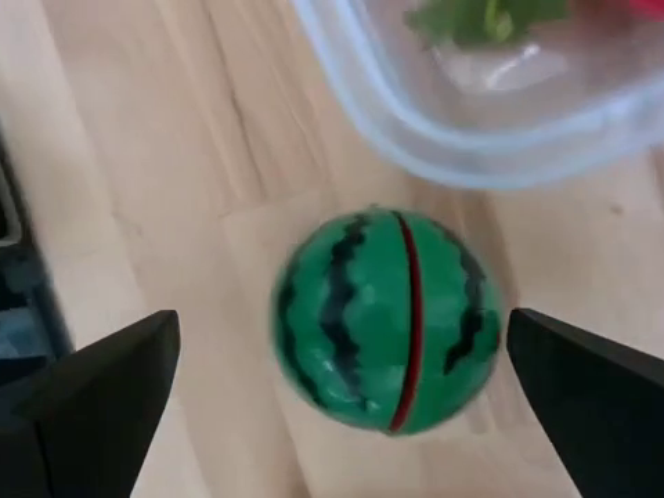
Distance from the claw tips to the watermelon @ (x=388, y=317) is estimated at 0.014 m.
